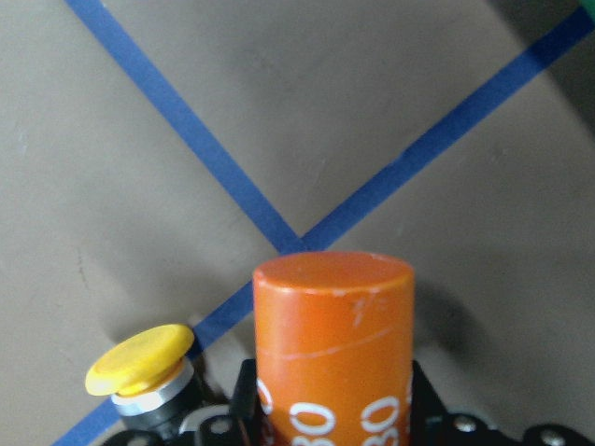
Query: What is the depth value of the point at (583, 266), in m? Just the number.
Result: 0.168
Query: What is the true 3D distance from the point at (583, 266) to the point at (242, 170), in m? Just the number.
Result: 0.139
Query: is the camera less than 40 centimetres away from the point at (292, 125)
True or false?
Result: true
